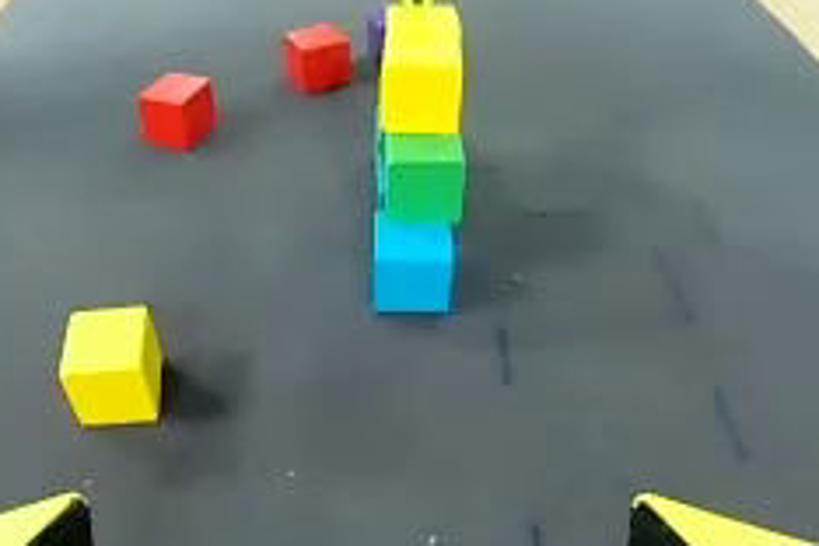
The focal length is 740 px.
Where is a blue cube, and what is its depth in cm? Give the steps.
Location: (414, 257)
Opposite edges: (414, 225), (414, 313)
Apparent size = 313 - 225 = 88 px
Real size ~ 3.5 cm
Distance = focal length * real size / apparent size = 740 * 3.5 / 88 = 29.4 cm
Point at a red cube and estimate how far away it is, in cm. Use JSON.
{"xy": [180, 99], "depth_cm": 37.4}
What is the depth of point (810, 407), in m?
0.26
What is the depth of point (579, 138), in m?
0.40
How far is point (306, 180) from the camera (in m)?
0.37
